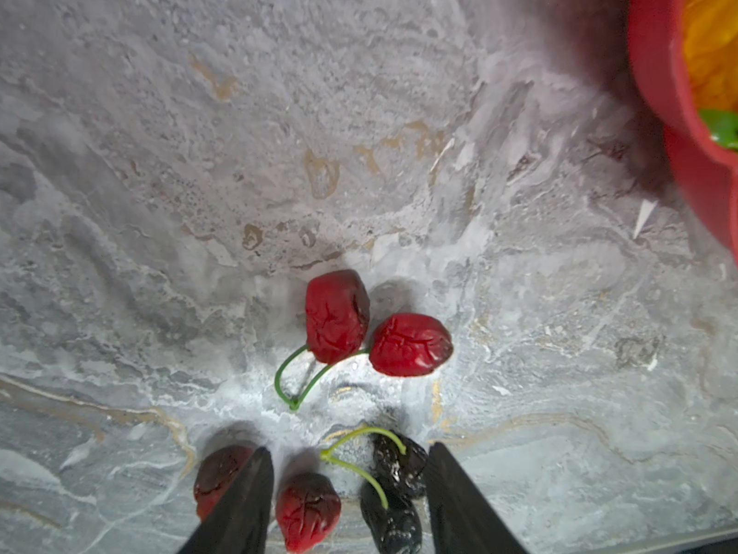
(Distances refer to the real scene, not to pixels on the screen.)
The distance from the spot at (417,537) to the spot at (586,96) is twenty centimetres.
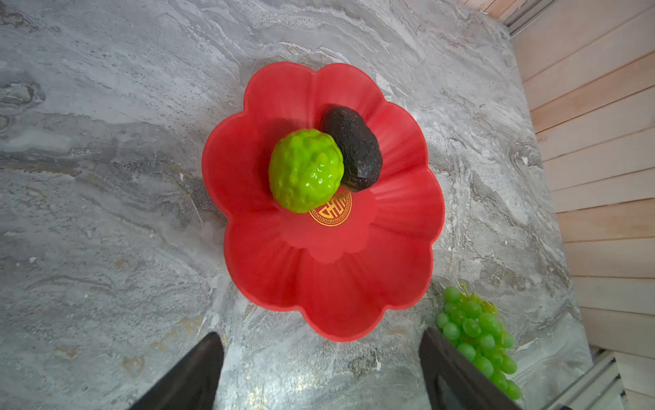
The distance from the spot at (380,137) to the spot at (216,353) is twenty-seven centimetres.
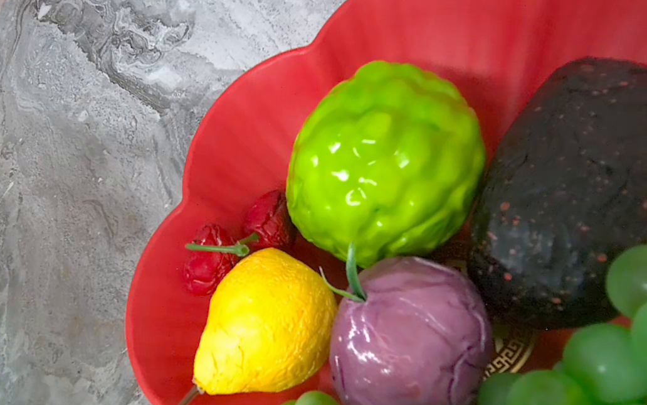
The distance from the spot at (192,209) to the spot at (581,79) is fifteen centimetres.
